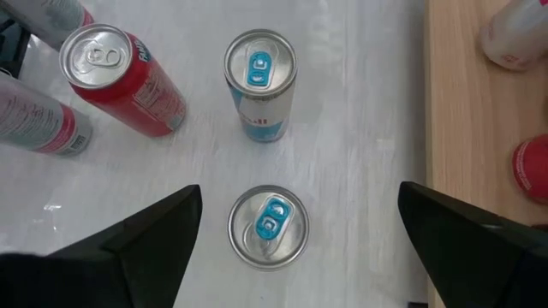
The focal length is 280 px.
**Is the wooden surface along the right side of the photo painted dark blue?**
No, it is light brown.

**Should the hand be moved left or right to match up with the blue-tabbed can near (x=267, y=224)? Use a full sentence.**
Aligning the TCP with the blue-tabbed can near (x=267, y=224) requires a shift to the left.

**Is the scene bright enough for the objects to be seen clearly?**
Yes, the scene is lit well enough for the objects to be seen clearly.

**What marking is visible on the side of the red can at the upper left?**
The side of the red can bears pale printed text.

